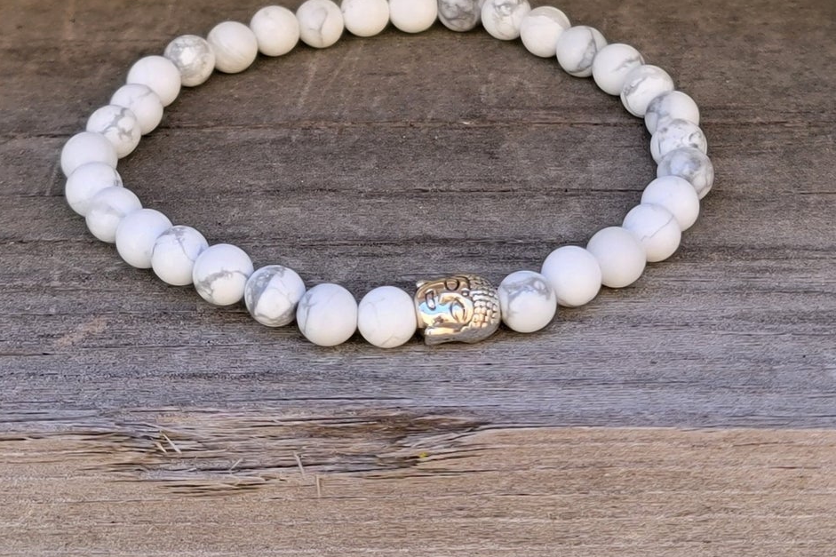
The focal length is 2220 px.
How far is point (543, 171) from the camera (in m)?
0.277
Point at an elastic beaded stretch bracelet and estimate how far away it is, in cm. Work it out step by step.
Position in the image: (441, 294)
Edge pixels: (67, 176), (708, 171)
Size in the image = √((708 - 67)² + (176 - 171)²) = 641 px
Physical size ≈ 7.7 cm
Depth = focal length × physical size / size in the image = 2220 × 7.7 / 641 = 26.7 cm
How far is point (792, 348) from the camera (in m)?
0.254
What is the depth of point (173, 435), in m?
0.249
